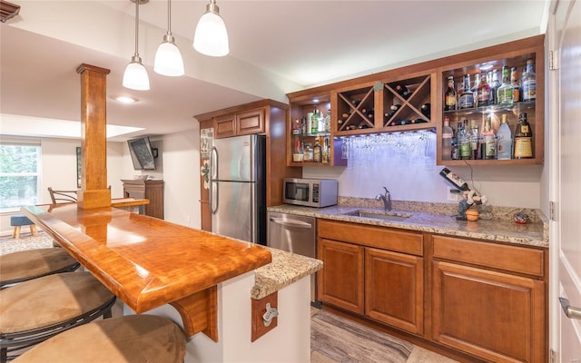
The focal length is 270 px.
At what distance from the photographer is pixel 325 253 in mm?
2465

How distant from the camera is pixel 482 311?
1748 millimetres

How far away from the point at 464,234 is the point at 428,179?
2.82 ft

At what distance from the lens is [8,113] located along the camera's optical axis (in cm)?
352

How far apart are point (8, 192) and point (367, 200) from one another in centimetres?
752

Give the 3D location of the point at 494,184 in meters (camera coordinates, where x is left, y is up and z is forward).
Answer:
(-1.67, -0.03, 2.25)

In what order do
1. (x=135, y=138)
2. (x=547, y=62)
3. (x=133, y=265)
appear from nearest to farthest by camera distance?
(x=133, y=265) < (x=547, y=62) < (x=135, y=138)

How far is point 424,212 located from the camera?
2541mm

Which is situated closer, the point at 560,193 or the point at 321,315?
the point at 560,193

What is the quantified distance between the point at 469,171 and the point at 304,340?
207cm

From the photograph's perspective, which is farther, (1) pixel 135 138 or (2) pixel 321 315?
(1) pixel 135 138

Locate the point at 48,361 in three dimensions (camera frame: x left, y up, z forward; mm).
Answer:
(643, -479, 729)

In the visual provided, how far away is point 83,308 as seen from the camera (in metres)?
1.05

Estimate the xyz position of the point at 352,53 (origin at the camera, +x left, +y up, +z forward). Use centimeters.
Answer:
(-58, 121, 258)

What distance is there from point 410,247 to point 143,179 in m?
5.68

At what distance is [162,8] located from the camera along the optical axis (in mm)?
1829

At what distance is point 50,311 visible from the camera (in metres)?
0.99

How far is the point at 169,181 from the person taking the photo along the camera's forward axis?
5.62 m

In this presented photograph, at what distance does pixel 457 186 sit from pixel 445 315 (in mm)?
1079

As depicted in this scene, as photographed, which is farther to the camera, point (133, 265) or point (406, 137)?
point (406, 137)

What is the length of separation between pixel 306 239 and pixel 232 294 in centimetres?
186

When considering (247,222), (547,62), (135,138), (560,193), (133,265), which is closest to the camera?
(133,265)

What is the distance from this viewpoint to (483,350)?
5.76ft
